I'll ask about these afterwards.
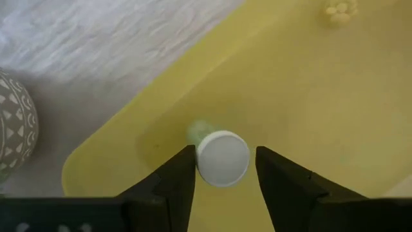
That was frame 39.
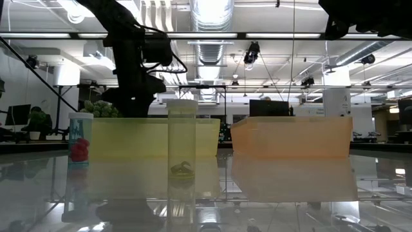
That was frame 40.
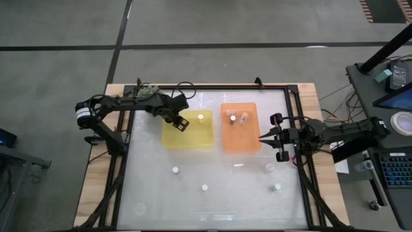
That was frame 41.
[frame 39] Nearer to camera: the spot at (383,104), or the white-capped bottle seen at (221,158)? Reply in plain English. The white-capped bottle seen at (221,158), by the look of it.
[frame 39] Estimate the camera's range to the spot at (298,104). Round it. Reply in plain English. Somewhere near 16 cm.
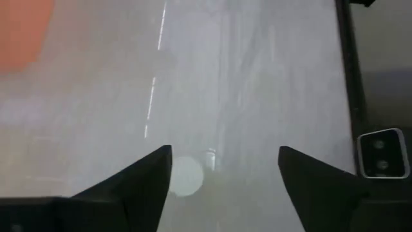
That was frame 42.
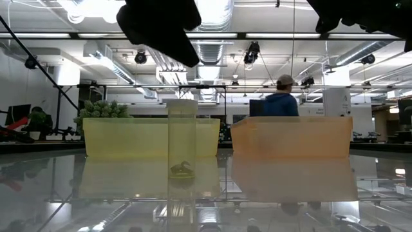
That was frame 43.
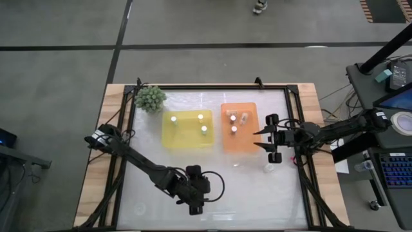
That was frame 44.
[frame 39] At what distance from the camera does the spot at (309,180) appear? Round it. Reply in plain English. Depth: 7 cm.
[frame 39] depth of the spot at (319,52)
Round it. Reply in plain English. 15 cm, roughly.
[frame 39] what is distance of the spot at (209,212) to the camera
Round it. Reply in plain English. 17 cm, roughly.
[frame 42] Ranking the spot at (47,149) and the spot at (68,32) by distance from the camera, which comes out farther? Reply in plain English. The spot at (68,32) is farther.
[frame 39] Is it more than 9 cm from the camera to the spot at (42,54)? Yes.
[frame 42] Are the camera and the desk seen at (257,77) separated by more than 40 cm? No.
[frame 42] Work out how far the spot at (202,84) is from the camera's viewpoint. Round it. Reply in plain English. 22 cm or so.
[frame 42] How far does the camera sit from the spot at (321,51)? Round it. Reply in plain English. Somewhere near 25 cm.
